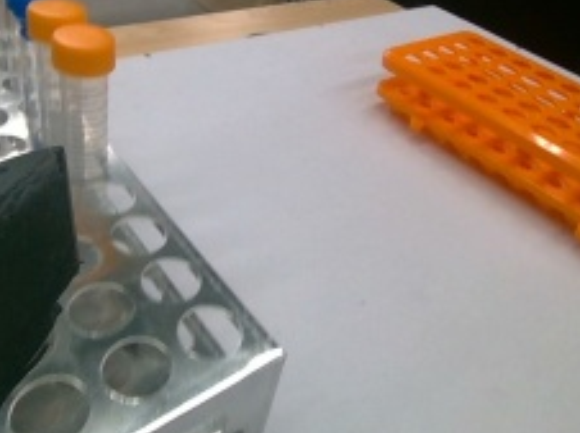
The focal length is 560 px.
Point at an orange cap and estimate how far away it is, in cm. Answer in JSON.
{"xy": [83, 42], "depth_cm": 18.7}
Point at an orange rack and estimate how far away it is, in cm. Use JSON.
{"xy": [527, 124], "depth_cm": 37.2}
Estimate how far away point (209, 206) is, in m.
0.322
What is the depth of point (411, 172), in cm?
38.8
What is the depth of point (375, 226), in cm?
33.4
